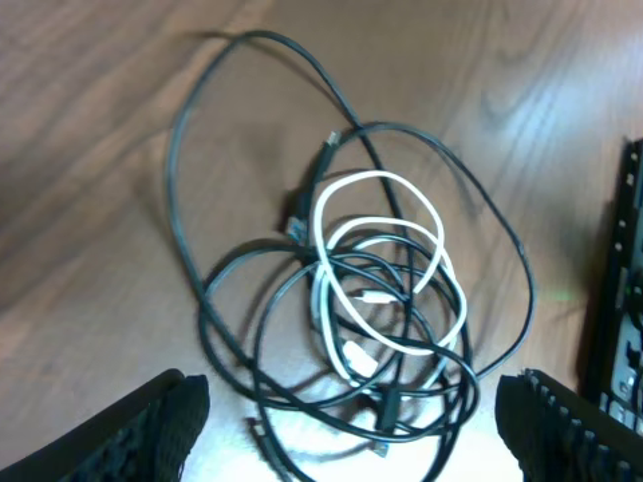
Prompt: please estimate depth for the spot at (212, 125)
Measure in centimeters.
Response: Approx. 27.8 cm.

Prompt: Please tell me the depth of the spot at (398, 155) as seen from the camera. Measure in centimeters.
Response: Approx. 33.5 cm.

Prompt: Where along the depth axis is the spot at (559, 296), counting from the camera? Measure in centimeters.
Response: Approx. 38.2 cm.

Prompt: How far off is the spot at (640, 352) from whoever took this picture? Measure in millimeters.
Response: Approx. 365 mm.

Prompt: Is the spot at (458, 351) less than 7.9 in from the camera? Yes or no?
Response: No.

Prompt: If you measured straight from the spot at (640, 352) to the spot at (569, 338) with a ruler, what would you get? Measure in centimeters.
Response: Approx. 6.3 cm.

